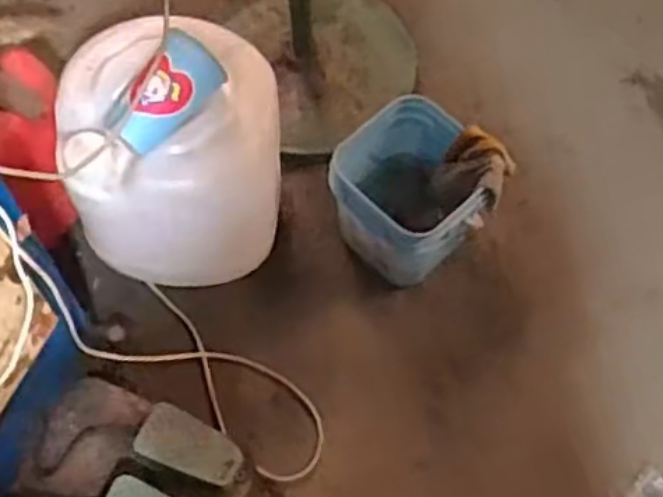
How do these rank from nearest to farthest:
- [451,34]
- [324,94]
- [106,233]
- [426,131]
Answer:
[106,233] < [426,131] < [324,94] < [451,34]

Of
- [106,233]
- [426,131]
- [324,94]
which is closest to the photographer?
[106,233]

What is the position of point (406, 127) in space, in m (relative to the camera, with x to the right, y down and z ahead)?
(0.121, -0.193, 1.341)

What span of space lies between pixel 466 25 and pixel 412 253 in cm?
71.8

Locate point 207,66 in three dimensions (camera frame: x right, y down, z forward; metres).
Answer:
(-0.157, -0.231, 1.071)

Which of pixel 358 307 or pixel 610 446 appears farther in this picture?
pixel 358 307

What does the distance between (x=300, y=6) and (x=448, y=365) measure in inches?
24.53

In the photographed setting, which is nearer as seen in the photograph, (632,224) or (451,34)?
(632,224)

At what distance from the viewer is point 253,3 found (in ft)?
5.199

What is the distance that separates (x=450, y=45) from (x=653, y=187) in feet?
1.699

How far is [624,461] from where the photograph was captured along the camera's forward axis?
4.054 feet

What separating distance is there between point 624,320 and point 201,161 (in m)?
0.932

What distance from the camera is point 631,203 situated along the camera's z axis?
1592 mm

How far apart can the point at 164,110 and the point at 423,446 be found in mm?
636

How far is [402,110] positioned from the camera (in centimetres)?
132.0

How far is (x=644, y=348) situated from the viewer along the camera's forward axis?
1.568m

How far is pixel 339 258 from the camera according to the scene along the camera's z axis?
1.402m

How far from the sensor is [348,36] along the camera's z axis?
156.7 cm

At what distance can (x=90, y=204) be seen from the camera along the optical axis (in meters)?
1.130

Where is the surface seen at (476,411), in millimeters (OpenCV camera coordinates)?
(228, 255, 1301)

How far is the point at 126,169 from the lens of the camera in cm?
109.2

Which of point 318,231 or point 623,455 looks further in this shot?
point 318,231

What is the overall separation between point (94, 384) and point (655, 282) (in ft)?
3.367
